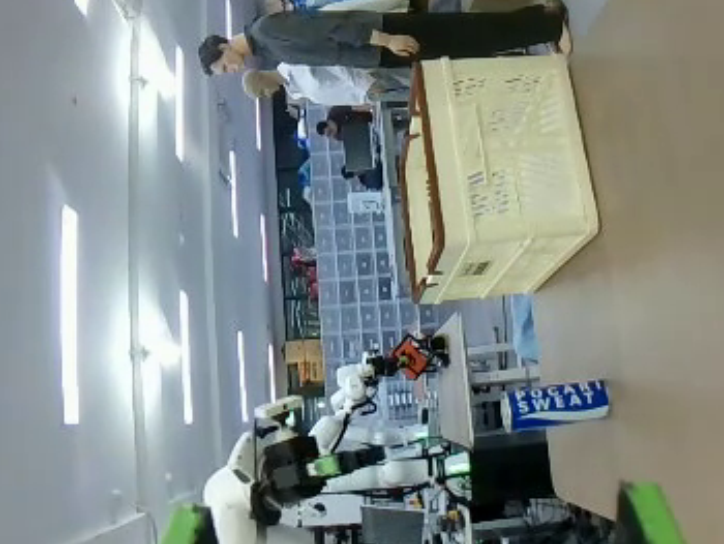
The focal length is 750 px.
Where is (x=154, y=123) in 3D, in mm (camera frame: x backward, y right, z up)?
(-4727, -1367, 980)

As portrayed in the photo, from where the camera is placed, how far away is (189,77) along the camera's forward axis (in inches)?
216.28

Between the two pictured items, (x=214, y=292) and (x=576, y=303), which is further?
(x=214, y=292)

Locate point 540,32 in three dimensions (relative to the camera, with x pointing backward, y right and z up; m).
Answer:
(-2.778, 0.702, 0.941)

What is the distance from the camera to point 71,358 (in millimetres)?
3351

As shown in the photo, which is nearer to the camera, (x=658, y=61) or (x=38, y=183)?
(x=658, y=61)

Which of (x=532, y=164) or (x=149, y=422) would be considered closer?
(x=532, y=164)

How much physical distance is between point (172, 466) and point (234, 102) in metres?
3.108

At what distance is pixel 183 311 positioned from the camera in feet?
16.793

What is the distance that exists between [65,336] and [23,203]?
684 mm

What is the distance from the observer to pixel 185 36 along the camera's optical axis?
215.63 inches

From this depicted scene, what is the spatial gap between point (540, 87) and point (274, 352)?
5.272m

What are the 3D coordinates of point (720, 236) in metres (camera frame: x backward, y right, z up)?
(-0.585, 0.304, 0.030)

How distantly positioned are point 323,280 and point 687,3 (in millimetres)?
5511

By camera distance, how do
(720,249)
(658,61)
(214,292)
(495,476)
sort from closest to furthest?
1. (720,249)
2. (658,61)
3. (495,476)
4. (214,292)

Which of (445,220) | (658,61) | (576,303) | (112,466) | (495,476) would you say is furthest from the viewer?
(112,466)

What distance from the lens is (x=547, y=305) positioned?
45.91 inches

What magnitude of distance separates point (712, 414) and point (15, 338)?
2.808 m

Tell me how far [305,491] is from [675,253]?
623mm

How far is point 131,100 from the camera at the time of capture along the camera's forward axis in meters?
4.405

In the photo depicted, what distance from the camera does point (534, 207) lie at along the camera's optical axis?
0.899 m

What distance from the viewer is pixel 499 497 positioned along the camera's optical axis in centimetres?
329.9

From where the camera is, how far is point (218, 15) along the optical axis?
6.021m
